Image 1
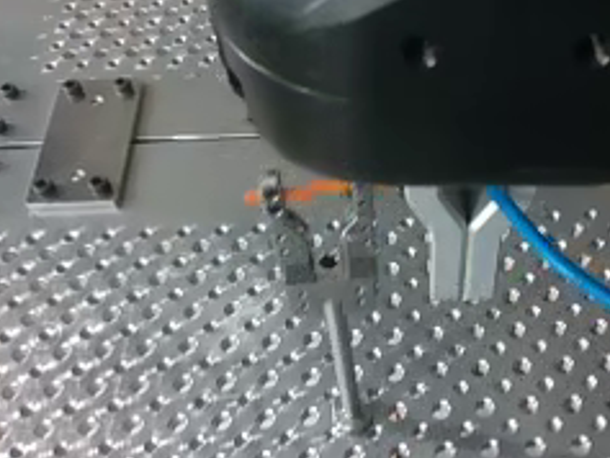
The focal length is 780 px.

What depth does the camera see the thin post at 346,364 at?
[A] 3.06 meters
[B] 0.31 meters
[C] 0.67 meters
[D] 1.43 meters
B

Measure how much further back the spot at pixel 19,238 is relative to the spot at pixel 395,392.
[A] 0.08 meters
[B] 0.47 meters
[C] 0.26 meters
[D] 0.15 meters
A

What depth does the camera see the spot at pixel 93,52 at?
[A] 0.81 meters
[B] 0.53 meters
B

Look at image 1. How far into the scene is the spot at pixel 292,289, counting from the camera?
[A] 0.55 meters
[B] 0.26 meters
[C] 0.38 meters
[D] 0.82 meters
B

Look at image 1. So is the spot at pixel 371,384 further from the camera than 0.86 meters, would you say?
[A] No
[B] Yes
A

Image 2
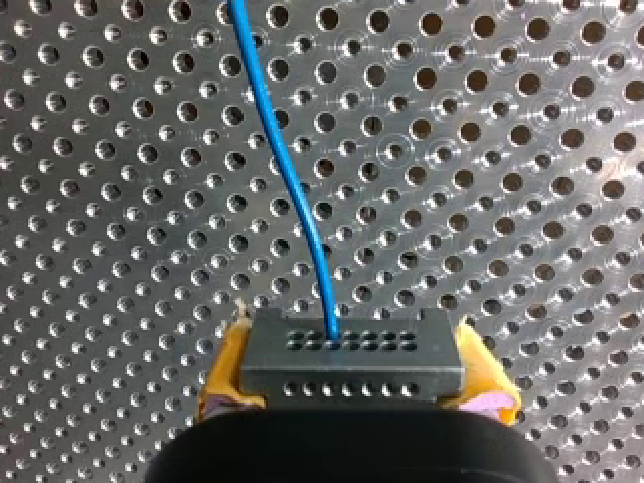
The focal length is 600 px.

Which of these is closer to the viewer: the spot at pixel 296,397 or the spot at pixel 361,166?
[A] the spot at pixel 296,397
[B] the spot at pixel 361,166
A

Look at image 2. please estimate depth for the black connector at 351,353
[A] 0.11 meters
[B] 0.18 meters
A

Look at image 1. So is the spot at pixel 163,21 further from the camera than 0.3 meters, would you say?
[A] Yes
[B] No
A

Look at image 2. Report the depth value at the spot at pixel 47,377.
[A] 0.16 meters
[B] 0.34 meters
B

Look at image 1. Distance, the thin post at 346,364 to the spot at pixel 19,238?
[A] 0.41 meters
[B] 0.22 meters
B

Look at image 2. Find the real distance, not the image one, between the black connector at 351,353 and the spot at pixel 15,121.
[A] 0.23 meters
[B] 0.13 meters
A

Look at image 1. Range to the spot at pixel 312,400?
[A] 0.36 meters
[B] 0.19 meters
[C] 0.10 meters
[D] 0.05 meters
A

